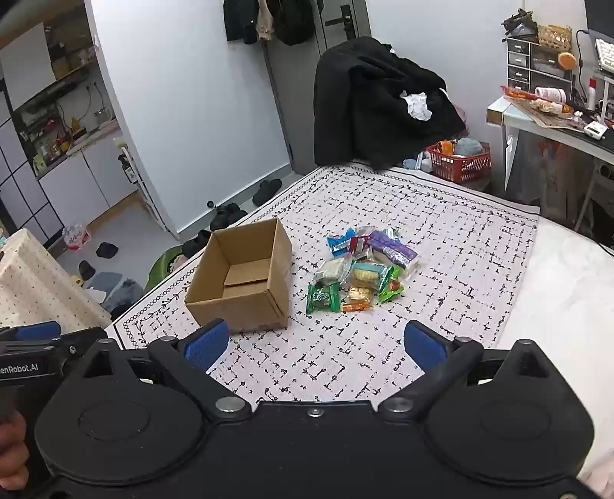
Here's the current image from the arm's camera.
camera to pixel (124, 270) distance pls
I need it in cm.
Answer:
144.5
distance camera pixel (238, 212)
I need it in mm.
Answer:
1543
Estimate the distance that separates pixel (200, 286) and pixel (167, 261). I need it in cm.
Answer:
111.1
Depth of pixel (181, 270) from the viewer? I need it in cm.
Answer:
62.7
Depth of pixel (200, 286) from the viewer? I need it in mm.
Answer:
475
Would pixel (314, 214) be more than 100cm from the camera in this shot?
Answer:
No
